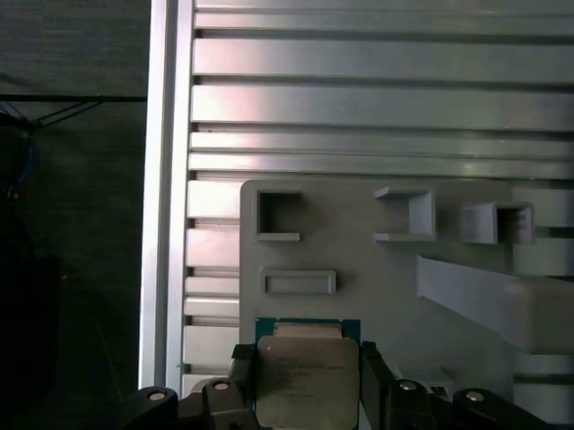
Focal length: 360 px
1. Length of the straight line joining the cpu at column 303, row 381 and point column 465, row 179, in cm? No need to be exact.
roughly 22 cm
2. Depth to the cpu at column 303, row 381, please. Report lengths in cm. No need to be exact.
roughly 15 cm
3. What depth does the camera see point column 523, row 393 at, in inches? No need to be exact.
roughly 11 in
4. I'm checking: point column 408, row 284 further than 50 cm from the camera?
nope
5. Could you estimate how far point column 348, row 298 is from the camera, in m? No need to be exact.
roughly 0.28 m
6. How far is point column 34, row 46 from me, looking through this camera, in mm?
roughly 1179 mm
